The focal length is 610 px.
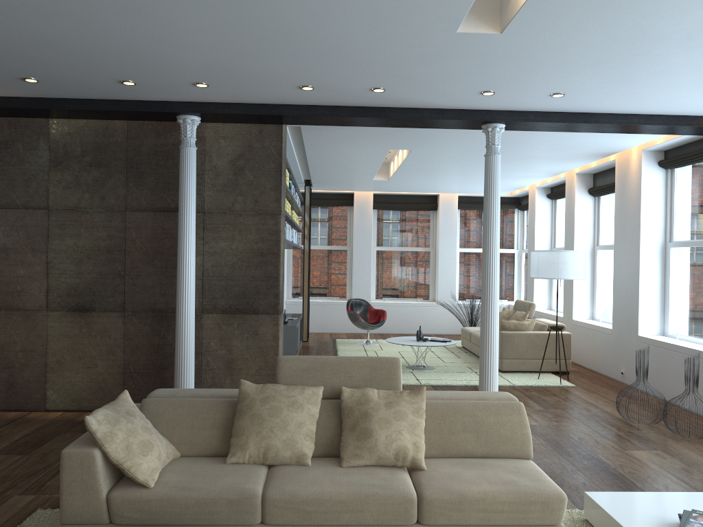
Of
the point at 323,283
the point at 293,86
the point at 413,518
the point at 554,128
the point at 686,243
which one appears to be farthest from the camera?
the point at 323,283

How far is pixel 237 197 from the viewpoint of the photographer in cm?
608

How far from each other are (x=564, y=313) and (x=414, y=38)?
7.19 metres

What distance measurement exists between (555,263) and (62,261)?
18.6ft

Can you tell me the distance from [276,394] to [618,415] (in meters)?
4.26

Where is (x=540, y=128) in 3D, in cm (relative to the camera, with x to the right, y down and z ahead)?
(188, -134, 604)

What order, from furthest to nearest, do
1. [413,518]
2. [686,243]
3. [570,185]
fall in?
[570,185], [686,243], [413,518]

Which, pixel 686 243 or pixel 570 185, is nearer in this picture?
pixel 686 243

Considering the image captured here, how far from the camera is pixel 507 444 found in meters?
3.64

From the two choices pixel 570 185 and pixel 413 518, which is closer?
pixel 413 518

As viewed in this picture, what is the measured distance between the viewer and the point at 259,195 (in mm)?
6092

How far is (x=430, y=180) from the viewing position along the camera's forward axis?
35.6ft

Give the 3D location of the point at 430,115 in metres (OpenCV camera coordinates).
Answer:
(0.74, -1.39, 5.73)

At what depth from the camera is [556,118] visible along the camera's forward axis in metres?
5.77

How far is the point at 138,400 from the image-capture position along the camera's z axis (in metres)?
6.06

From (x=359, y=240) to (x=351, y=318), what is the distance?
2.36m

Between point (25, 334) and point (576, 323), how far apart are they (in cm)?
762

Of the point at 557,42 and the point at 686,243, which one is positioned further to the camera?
the point at 686,243

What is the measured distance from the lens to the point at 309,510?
10.0 ft

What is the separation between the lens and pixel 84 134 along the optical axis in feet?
19.8

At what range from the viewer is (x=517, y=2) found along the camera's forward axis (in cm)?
350

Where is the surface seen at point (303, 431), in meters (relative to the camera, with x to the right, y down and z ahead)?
(-0.28, 0.97, 3.49)

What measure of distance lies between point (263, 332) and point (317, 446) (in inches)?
104
